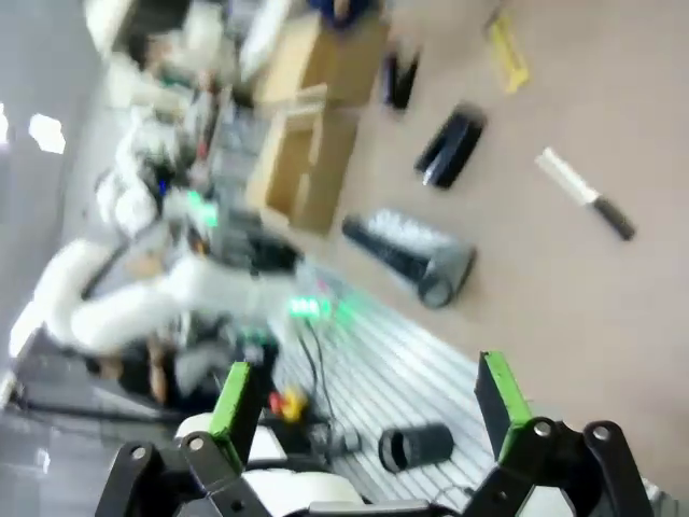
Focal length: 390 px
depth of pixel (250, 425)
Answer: 4.8 inches
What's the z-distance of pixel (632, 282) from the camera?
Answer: 10.9 inches
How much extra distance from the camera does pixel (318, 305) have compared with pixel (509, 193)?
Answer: 23.8 inches
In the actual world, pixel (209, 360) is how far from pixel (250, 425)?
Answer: 115.3 inches
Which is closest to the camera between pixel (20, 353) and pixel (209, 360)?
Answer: pixel (209, 360)
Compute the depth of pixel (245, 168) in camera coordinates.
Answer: 124.9 inches
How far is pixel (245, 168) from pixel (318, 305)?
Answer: 97.4 inches
